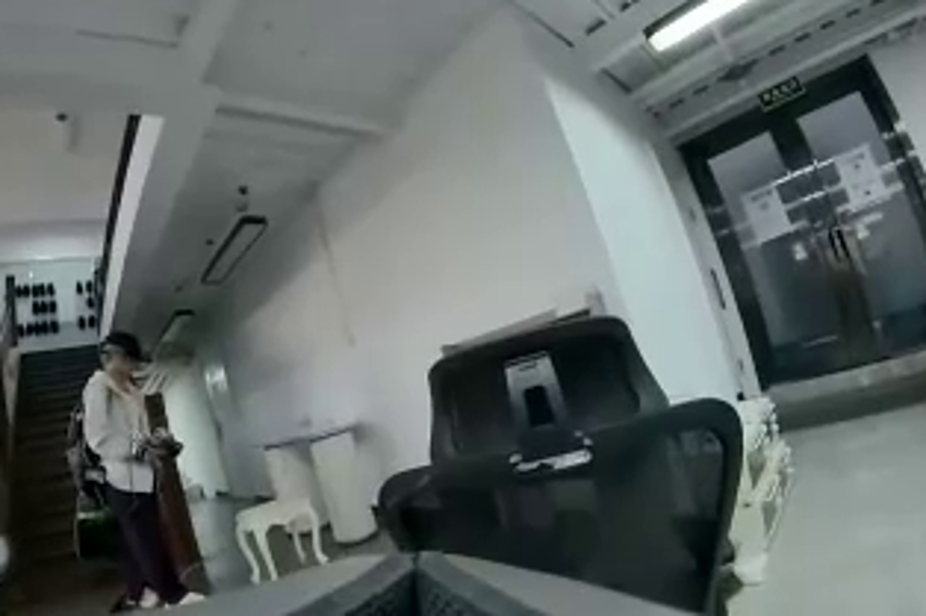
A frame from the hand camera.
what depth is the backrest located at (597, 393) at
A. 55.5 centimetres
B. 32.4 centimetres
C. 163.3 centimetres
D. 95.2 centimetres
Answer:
A. 55.5 centimetres
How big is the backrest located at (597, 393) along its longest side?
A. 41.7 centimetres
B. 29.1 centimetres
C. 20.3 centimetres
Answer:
B. 29.1 centimetres
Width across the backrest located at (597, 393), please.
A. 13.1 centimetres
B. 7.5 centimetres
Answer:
A. 13.1 centimetres
